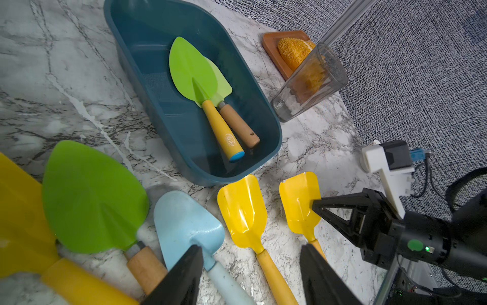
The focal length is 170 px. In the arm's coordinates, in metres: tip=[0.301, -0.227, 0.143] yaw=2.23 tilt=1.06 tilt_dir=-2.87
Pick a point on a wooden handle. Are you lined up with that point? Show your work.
Wooden handle: at (238, 125)
Where the gripper would land, going straight down: (183, 249)
Error right in the picture ~ 0.051 m
Error up in the picture ~ 0.163 m
Picture right, in the arm's axes = (cos(yaw), sin(yaw)) = (cos(2.23), sin(2.23)) = (-0.612, 0.790)
Picture up, in the arm's axes = (-sin(yaw), cos(yaw)) = (-0.790, -0.612)
Move = error right * picture right + error up * picture up = 0.051 * (-0.612, 0.790) + 0.163 * (-0.790, -0.612) = (-0.160, -0.059) m
New position = tip + move = (0.301, -0.227) + (-0.160, -0.059) = (0.141, -0.286) m
Length of the move = sqrt((-0.160)**2 + (-0.059)**2) = 0.171 m
Lined up (within 0.02 m)? 0.171 >= 0.02, so no
